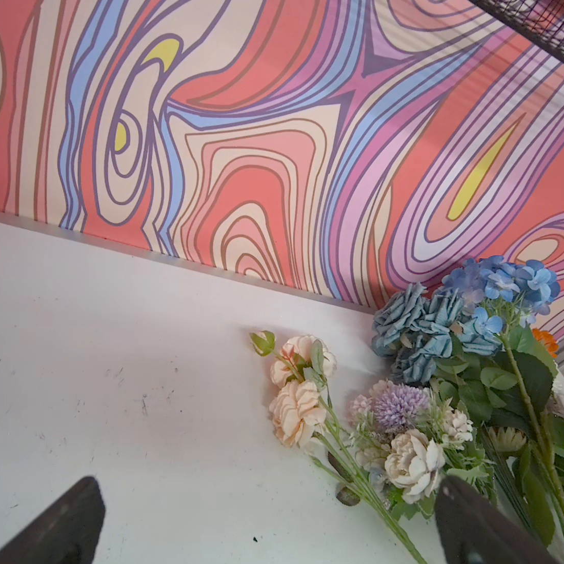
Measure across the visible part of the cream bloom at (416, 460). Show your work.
True size: about 5.8 cm
Edges: (390, 481), (439, 444)
Size in the image = sqrt((439 - 390)^2 + (481 - 444)^2) = 61 px
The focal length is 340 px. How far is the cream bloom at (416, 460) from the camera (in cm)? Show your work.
Distance = focal length * true size / size in the image = 340 * 5.8 / 61 = 32.3 cm
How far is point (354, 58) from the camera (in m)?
0.39
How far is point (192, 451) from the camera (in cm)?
33.3
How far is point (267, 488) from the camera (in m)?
0.34
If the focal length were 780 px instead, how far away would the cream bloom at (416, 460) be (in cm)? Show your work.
Distance = focal length * true size / size in the image = 780 * 5.8 / 61 = 74.2 cm
